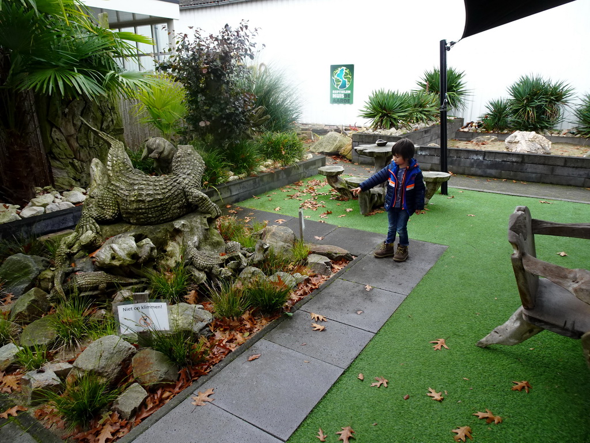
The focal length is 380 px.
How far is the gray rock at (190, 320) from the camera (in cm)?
322.3
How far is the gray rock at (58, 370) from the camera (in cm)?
276.6
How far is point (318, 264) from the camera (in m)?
4.441
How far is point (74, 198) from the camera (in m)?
5.734
